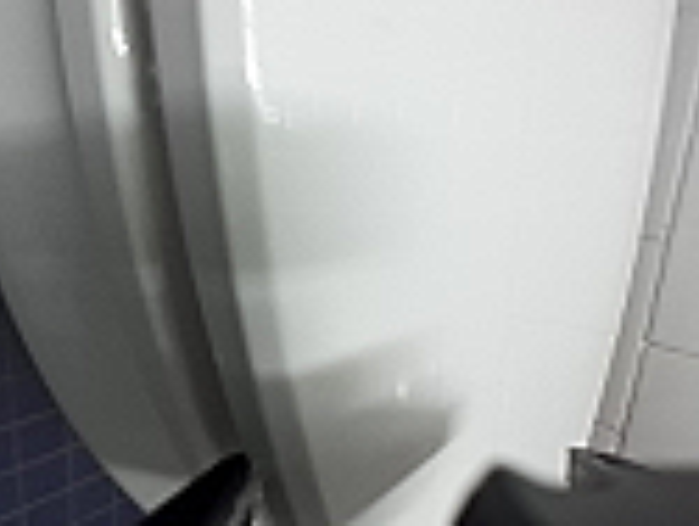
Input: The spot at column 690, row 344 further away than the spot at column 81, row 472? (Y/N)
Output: N.
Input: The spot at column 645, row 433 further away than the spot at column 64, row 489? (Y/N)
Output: N.
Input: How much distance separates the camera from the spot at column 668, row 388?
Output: About 405 mm.
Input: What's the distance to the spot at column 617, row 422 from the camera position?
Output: About 428 mm.
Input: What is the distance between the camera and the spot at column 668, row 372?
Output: About 405 mm.
